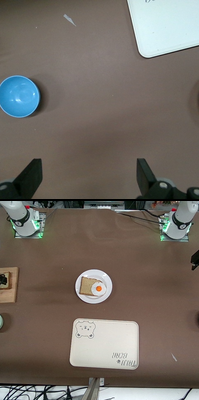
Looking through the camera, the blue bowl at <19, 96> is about 55.1 cm away.
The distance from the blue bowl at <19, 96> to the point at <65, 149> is 24.6 cm.
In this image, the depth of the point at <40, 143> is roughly 57.6 cm.
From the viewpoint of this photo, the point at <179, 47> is 54.3 cm away.
